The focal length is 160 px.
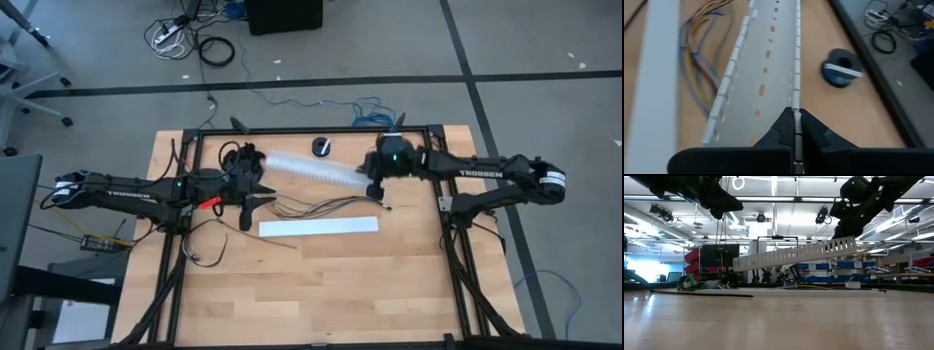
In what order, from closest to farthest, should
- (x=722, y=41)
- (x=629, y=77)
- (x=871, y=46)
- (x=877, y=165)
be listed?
(x=877, y=165) → (x=629, y=77) → (x=722, y=41) → (x=871, y=46)

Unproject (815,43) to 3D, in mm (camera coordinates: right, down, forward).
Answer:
(78, -99, 343)

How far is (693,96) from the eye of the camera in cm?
23.5

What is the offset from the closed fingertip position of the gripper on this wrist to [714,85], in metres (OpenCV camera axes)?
(-0.114, -0.023, 0.141)

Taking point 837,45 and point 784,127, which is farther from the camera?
point 837,45

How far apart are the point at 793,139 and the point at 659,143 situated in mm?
206

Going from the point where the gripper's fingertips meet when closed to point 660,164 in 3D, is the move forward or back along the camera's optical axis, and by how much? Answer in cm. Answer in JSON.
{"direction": "forward", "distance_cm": 7.4}

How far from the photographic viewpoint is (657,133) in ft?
0.654

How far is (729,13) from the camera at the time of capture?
0.334 metres

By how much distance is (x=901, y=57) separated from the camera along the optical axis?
1665mm

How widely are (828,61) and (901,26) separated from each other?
2264 mm

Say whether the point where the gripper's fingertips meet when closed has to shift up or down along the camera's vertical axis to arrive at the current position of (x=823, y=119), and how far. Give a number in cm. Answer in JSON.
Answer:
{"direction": "down", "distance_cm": 3.4}

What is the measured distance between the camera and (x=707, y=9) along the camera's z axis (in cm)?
32.5

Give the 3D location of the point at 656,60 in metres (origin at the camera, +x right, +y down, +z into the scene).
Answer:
(-0.197, -0.045, 0.249)

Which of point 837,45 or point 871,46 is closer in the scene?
point 837,45

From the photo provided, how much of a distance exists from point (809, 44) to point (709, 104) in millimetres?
229

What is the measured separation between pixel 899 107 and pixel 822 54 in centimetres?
17.3

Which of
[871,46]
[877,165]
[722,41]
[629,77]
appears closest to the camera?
[877,165]

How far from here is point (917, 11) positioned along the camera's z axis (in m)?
1.962

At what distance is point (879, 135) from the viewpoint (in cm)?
26.3

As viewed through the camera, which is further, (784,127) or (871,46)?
(871,46)

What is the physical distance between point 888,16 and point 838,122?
2.331 m

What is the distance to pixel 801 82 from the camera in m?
0.286

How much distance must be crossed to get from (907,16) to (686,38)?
2.654 m

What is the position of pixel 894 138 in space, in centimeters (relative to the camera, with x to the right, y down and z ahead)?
(19.6, 8.5, 26.6)

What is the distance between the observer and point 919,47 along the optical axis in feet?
5.751

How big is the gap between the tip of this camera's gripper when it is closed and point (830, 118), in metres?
0.173
